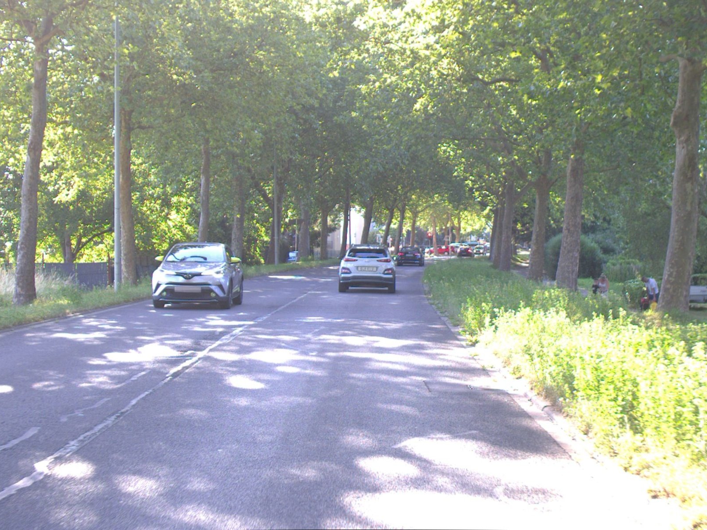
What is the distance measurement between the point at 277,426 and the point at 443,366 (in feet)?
22.8

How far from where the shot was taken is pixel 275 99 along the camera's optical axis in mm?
52949

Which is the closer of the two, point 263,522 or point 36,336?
point 263,522

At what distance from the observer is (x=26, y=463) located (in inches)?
404

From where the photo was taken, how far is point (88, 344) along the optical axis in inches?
857

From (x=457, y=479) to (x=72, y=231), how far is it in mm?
69973

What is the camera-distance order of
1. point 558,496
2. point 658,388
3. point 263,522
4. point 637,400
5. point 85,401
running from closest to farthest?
1. point 263,522
2. point 558,496
3. point 658,388
4. point 637,400
5. point 85,401

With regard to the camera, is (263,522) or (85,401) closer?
(263,522)

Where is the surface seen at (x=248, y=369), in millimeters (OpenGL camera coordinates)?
(-1255, -1240, -18098)

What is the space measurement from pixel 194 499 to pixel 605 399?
423 centimetres

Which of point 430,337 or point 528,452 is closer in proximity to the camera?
point 528,452

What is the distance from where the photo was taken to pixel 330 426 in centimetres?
1261

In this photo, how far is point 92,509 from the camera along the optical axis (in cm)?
858

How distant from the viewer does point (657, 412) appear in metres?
10.3

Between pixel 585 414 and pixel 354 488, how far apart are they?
11.8 feet

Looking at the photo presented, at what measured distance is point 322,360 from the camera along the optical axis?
65.0ft

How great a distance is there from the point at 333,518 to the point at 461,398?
6.93 metres

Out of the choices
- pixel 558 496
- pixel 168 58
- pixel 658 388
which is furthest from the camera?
pixel 168 58

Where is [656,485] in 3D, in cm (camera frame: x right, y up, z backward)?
(192, -139, -959)

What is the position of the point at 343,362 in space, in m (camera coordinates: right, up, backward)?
(-0.12, -1.23, -19.28)

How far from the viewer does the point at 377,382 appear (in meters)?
16.7

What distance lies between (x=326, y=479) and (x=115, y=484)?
1358mm

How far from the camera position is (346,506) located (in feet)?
29.0
